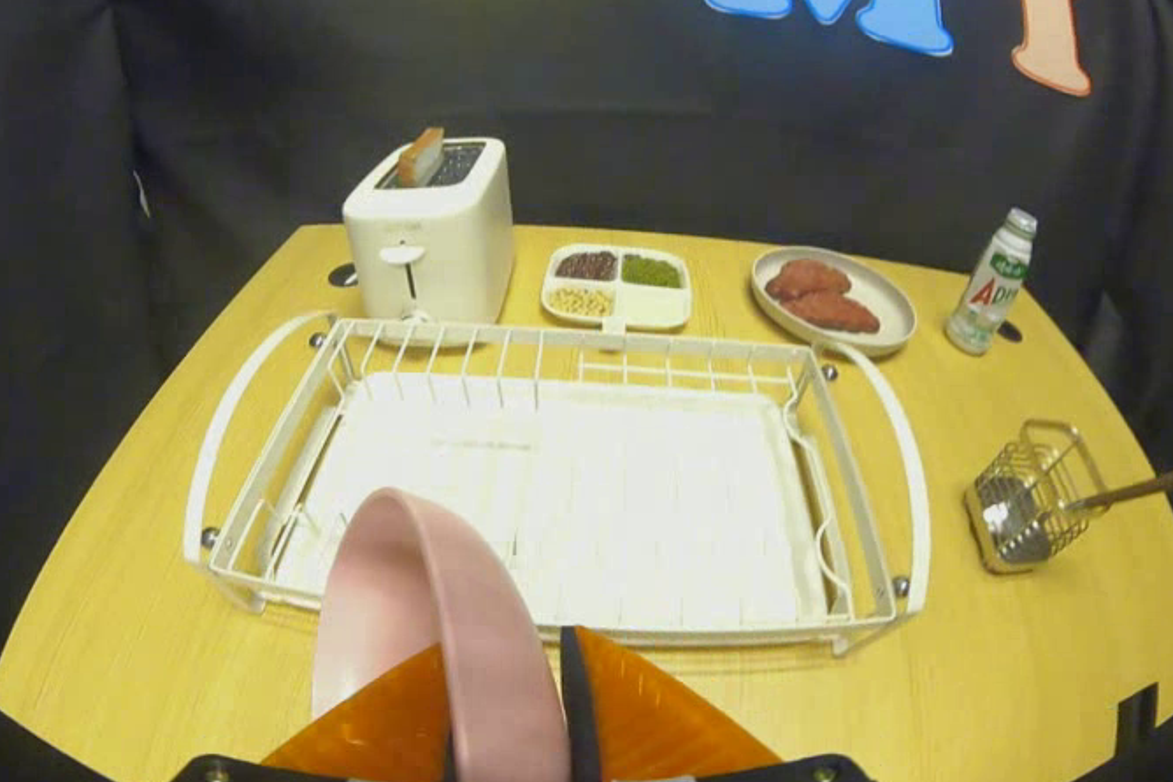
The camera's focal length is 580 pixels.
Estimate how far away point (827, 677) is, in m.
0.284
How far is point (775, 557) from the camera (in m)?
0.353
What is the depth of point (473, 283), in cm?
48.7
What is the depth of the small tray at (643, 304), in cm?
63.4
